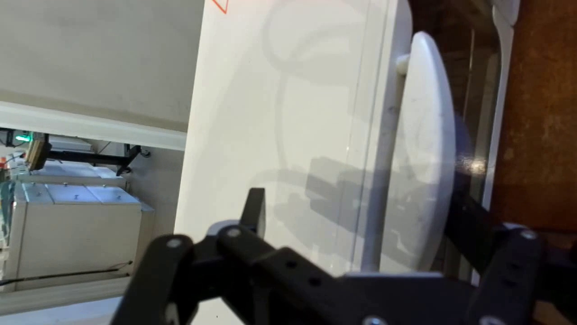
Q1. Can you tell how much farther the camera is from the spot at (62,146) than from the spot at (388,245)?
A1. Approx. 2827 mm

Q2. Distance of the white handle at (423,139) from the lens?
A2. Approx. 149 mm

Q3. Pick the nearer of the spot at (99,213) and the spot at (422,300).
A3. The spot at (422,300)

Q4. Which has the larger depth value, the spot at (71,235) or the spot at (534,140)?
A4. The spot at (71,235)

Q5. the depth at the spot at (472,135)?
A5. Approx. 285 mm

